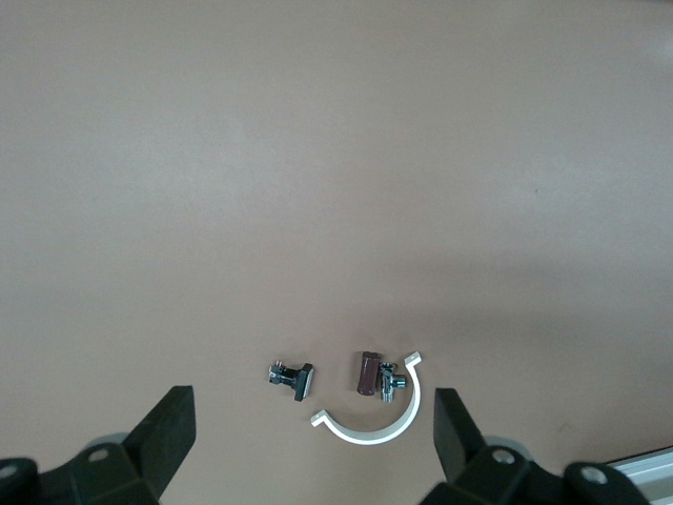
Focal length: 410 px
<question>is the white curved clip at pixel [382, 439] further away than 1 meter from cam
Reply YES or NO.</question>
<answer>NO</answer>
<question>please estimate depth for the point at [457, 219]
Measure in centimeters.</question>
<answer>61.7</answer>
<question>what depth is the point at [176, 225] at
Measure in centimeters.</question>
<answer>61.6</answer>
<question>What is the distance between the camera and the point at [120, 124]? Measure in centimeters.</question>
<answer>59.9</answer>
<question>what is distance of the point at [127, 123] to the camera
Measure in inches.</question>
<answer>23.6</answer>
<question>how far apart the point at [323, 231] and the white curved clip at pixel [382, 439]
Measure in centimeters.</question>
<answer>33.5</answer>
